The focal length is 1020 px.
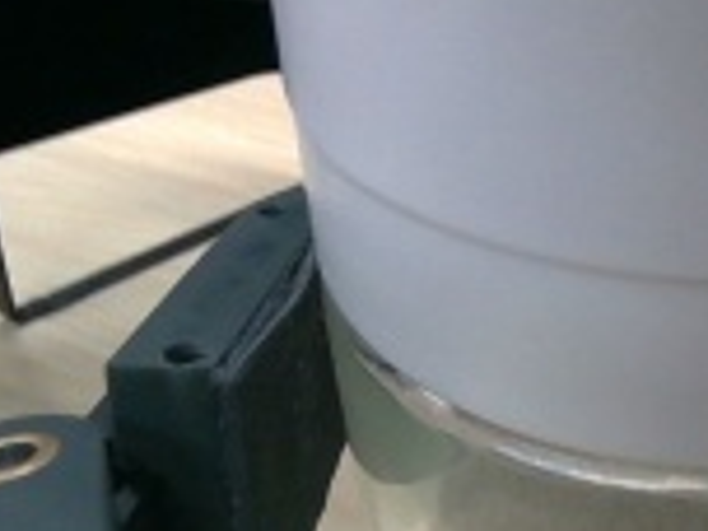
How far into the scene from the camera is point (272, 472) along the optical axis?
0.08 m

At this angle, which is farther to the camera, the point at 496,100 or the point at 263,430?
the point at 263,430

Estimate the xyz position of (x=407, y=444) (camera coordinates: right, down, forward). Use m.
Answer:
(0.004, 0.013, 0.075)

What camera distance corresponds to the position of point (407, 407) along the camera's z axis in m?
0.07

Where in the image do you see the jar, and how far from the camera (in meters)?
(701, 393), 0.058 meters

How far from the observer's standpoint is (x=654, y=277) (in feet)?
0.18

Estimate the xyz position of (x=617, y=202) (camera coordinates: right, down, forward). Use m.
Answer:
(0.014, -0.003, 0.053)

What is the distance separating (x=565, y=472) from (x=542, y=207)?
20 millimetres

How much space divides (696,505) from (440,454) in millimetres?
18

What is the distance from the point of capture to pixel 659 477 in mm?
63

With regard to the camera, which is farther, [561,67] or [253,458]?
[253,458]

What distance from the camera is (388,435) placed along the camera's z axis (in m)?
0.08

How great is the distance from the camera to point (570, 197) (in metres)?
0.05

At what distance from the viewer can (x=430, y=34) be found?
0.05 meters

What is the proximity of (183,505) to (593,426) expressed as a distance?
0.03 meters

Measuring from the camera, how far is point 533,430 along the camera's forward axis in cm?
6.5
